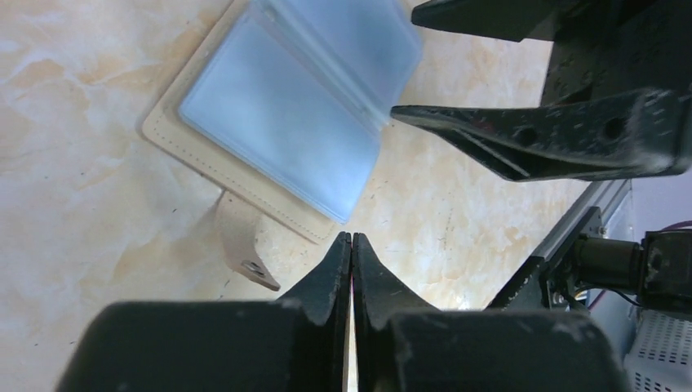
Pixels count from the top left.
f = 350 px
Left of the end effector or right of it, where's the beige card holder at pixel x=166, y=131?
left
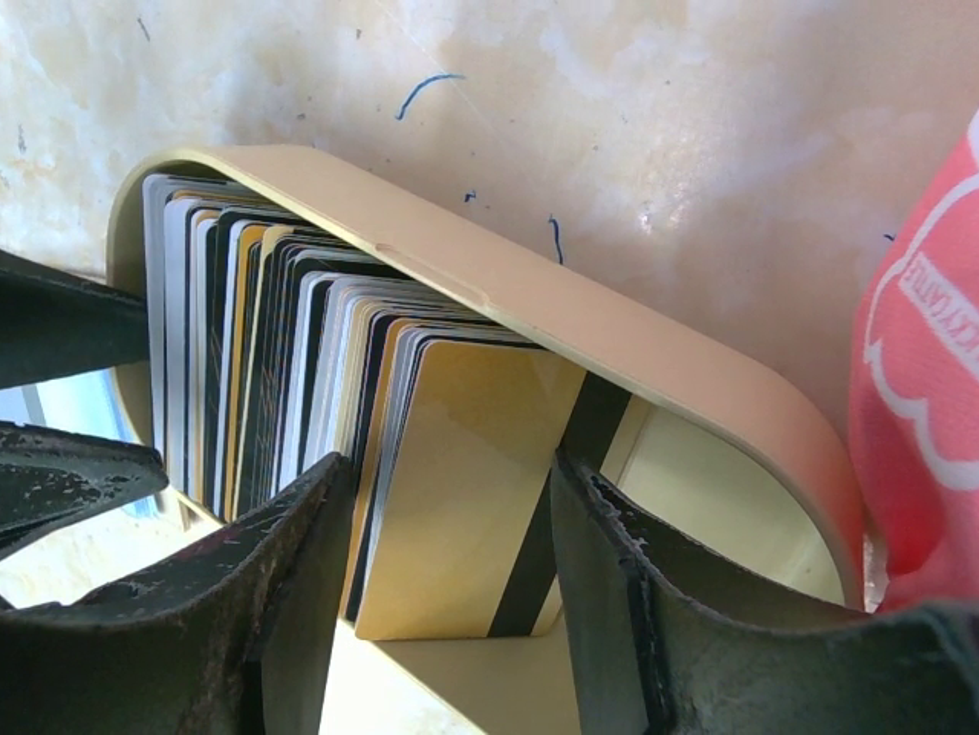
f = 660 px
Left of the end effector or right of it, where's the oval tan dish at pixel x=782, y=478?
right
